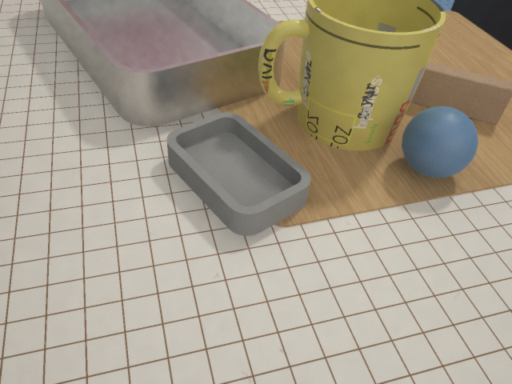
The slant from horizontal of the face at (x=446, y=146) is 60°.
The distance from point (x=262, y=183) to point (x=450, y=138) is 11.6 cm.
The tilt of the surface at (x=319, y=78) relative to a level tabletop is 86°.
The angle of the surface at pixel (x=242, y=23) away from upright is 0°.
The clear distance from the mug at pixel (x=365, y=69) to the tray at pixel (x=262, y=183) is 2.4 cm.
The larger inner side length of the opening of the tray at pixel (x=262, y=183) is 7.7 cm.
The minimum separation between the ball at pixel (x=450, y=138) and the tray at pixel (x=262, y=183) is 6.9 cm.
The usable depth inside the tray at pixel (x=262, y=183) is 1.2 cm.
